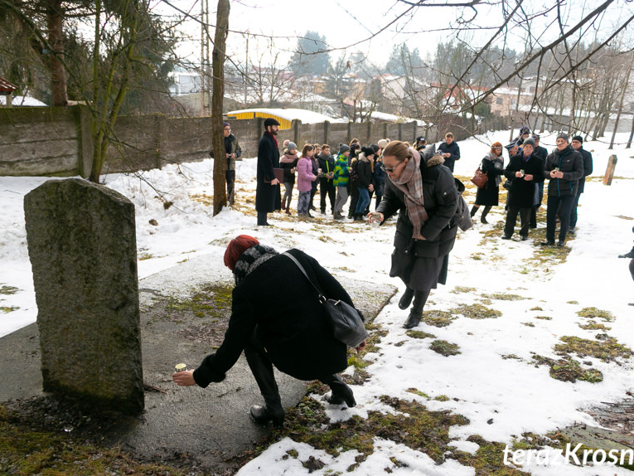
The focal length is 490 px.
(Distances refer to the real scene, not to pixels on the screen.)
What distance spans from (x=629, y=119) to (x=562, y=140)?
137 ft

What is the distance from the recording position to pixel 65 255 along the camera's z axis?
304 cm

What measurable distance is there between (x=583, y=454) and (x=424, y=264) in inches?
89.5

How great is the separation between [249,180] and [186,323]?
1174 centimetres

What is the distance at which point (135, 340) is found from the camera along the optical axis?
10.2 ft

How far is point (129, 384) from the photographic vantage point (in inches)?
125

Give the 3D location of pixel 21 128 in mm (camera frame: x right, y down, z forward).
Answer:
(-6389, -2356, 10736)

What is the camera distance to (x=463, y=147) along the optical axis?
3327cm

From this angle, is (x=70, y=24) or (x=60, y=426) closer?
(x=60, y=426)

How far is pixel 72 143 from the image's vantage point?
1182 cm

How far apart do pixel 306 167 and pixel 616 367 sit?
801cm

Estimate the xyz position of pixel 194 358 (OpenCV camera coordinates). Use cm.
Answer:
(-103, 101, 412)

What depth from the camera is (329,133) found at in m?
24.2

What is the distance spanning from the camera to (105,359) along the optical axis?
10.4 ft

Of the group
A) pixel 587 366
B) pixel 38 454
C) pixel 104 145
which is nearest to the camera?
pixel 38 454

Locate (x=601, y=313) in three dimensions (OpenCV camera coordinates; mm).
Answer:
(3329, 888, 5594)

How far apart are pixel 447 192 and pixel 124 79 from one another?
735 centimetres

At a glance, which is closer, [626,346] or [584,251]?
[626,346]

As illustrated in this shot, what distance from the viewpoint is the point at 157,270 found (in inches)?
255

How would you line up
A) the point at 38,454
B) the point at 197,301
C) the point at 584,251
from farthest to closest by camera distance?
the point at 584,251, the point at 197,301, the point at 38,454

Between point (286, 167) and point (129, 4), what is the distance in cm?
520

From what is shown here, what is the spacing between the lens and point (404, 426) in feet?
10.8

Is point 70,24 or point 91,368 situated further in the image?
point 70,24
